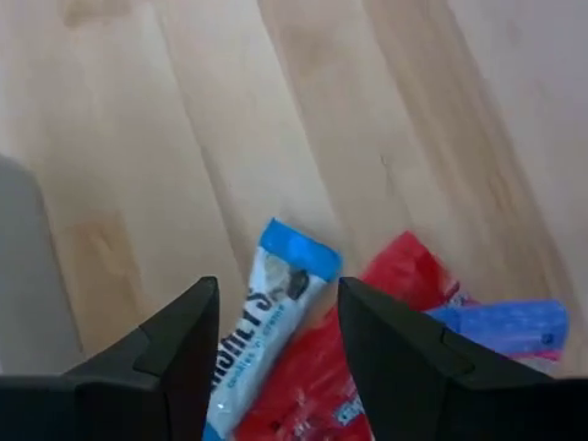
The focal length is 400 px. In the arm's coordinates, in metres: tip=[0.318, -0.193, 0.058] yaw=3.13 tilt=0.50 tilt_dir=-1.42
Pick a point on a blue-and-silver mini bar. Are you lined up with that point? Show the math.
Blue-and-silver mini bar: pixel (270, 305)
Going straight down, the gripper lands at: (280, 289)
Gap right in the picture ≈ -0.004 m
Gap up in the picture ≈ -0.006 m
Picture right, in the arm's axes = (cos(yaw), sin(yaw)) = (cos(3.13), sin(3.13)) = (-1.000, 0.012)
Picture up, in the arm's axes = (-sin(yaw), cos(yaw)) = (-0.012, -1.000)
Move = gap right * picture right + gap up * picture up = -0.004 * (-1.000, 0.012) + (-0.006) * (-0.012, -1.000) = (0.004, 0.006) m
Goal = tip + move = (0.318, -0.193) + (0.004, 0.006) = (0.322, -0.187) m
Distance to move = sqrt(0.004^2 + 0.006^2) = 0.007 m
Lined up (within 0.02 m)? 0.007 < 0.02, so yes
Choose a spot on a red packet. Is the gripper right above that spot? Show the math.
Red packet: pixel (401, 281)
Going straight down, the gripper lands at: (280, 289)
Gap right in the picture ≈ 0.049 m
Gap up in the picture ≈ 0.004 m
Picture right, in the arm's axes = (cos(yaw), sin(yaw)) = (cos(3.13), sin(3.13)) = (-1.000, 0.012)
Picture up, in the arm's axes = (-sin(yaw), cos(yaw)) = (-0.012, -1.000)
Move = gap right * picture right + gap up * picture up = 0.049 * (-1.000, 0.012) + 0.004 * (-0.012, -1.000) = (-0.049, -0.003) m
Goal = tip + move = (0.318, -0.193) + (-0.049, -0.003) = (0.269, -0.196) m
Distance to move = sqrt((-0.049)^2 + (-0.003)^2) = 0.049 m
Lined up (within 0.02 m)? 0.049 >= 0.02, so no
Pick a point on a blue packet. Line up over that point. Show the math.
Blue packet: pixel (496, 325)
Going straight down, the gripper lands at: (280, 289)
Gap right in the picture ≈ 0.075 m
Gap up in the picture ≈ -0.012 m
Picture right, in the arm's axes = (cos(yaw), sin(yaw)) = (cos(3.13), sin(3.13)) = (-1.000, 0.012)
Picture up, in the arm's axes = (-sin(yaw), cos(yaw)) = (-0.012, -1.000)
Move = gap right * picture right + gap up * picture up = 0.075 * (-1.000, 0.012) + (-0.012) * (-0.012, -1.000) = (-0.075, 0.013) m
Goal = tip + move = (0.318, -0.193) + (-0.075, 0.013) = (0.243, -0.180) m
Distance to move = sqrt((-0.075)^2 + 0.013^2) = 0.076 m
Lined up before the move (within 0.02 m)? 0.076 >= 0.02, so no
